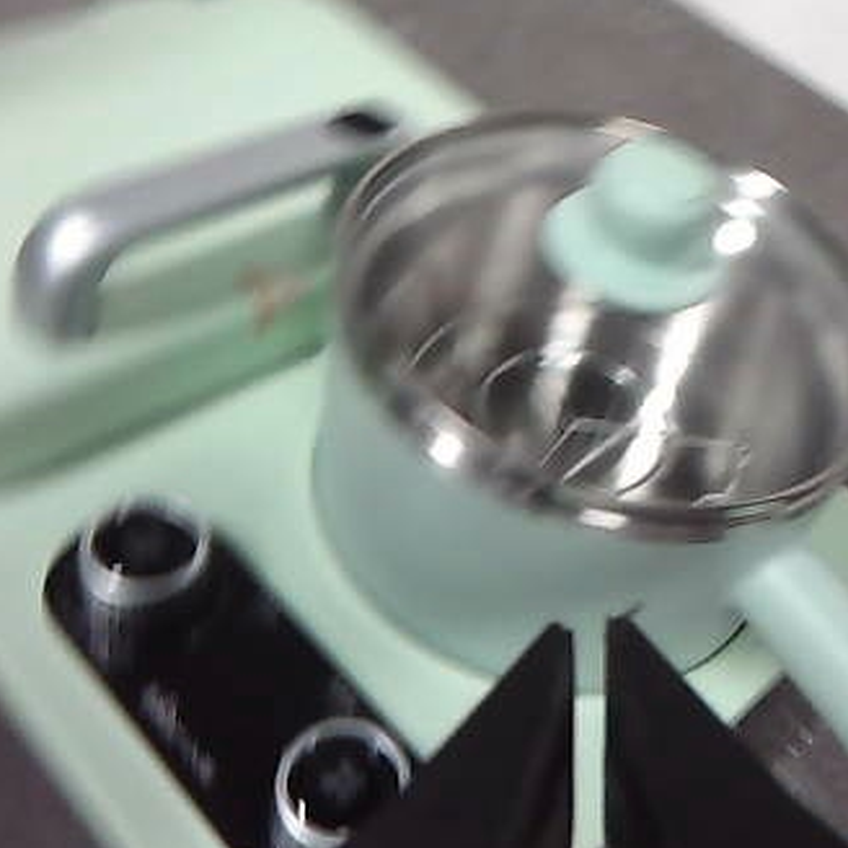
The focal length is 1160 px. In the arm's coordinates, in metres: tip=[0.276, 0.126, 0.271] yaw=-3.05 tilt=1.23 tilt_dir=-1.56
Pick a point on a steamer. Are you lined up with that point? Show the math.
Steamer: at (489, 518)
Going straight down, the gripper lands: below the image
Offset right in the image: about 0.002 m
Offset up in the image: about 0.120 m
Image right, in the arm's axes = (cos(yaw), sin(yaw)) = (cos(-3.05), sin(-3.05)) = (-0.996, -0.091)
Image up, in the arm's axes = (-sin(yaw), cos(yaw)) = (0.091, -0.996)
Move = offset right * image right + offset up * image up = 0.002 * (-0.996, -0.091) + 0.120 * (0.091, -0.996) = (0.009, -0.120) m
Goal = tip + move = (0.276, 0.126) + (0.009, -0.120) = (0.285, 0.006) m
Length of the move = sqrt(0.009^2 + (-0.120)^2) = 0.120 m
Lined up (within 0.02 m)? 0.120 >= 0.02, so no
